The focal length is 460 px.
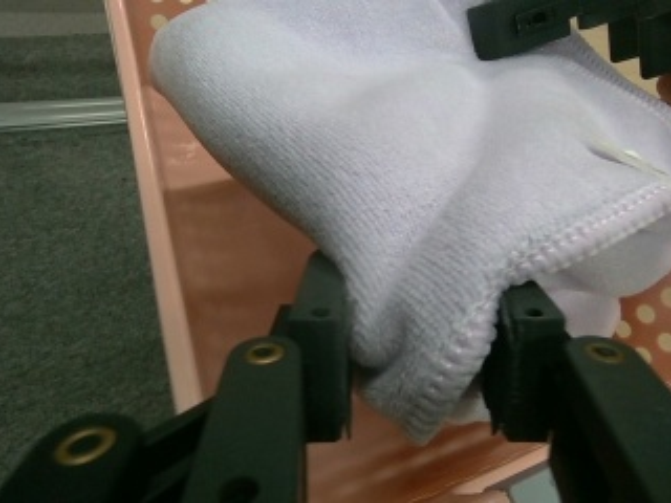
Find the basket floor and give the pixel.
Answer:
(235,242)

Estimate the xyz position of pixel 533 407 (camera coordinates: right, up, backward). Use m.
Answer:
(0.034, -0.027, -0.075)

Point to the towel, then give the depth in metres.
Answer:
[424, 221], 0.095 metres

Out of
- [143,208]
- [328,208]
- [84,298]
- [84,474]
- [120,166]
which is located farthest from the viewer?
[120,166]

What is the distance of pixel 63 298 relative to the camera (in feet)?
2.91

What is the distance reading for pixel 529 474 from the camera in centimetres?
11.2

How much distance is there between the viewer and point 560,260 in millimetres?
88

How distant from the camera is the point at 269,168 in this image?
0.343 feet

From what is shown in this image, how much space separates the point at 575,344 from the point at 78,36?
1.60 meters

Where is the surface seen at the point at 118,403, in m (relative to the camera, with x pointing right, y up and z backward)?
(-0.369, -0.259, -0.798)

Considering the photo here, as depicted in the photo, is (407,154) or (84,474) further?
(407,154)

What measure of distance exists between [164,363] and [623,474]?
887mm

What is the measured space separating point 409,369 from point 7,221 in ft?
3.63

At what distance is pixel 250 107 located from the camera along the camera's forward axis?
0.420ft

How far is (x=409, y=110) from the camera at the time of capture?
0.13 meters

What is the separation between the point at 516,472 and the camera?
4.18 inches

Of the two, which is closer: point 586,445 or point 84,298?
point 586,445

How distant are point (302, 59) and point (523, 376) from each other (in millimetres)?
121

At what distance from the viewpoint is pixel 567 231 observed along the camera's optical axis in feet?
0.29
